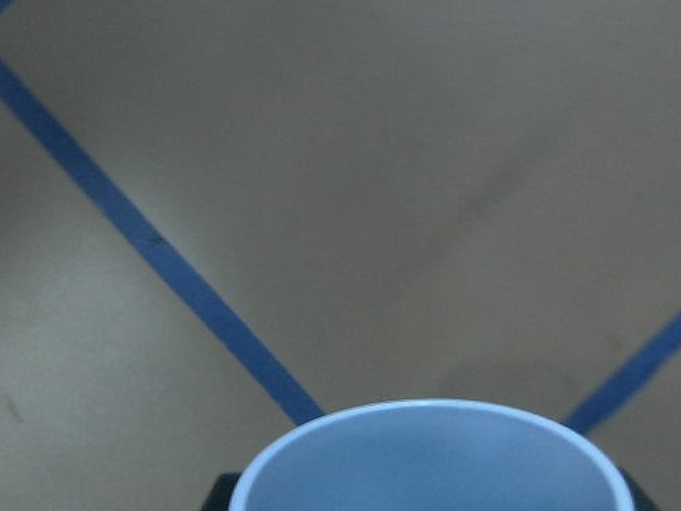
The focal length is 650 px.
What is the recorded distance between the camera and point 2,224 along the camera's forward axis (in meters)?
0.231

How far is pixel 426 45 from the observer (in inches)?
8.79

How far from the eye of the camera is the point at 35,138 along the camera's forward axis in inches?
9.11

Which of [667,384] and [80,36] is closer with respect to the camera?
[667,384]

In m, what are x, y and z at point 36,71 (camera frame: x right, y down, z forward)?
(-0.107, -0.065, 0.233)

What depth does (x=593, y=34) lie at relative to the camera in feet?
0.719

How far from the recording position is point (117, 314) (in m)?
0.226

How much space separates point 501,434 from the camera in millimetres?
156

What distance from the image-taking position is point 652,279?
0.214m

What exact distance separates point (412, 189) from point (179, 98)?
0.285ft

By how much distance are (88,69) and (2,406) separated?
121mm

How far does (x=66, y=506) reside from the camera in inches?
8.82

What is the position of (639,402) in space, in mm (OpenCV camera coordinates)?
(100, 49, 212)

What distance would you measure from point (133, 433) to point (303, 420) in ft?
0.192

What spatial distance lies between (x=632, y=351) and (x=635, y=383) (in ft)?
0.035

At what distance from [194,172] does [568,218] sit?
0.129 m

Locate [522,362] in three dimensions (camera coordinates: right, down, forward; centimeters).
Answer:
(6.1, 3.6, 21.5)

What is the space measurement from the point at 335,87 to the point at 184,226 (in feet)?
0.233

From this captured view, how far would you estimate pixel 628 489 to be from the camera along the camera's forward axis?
134mm
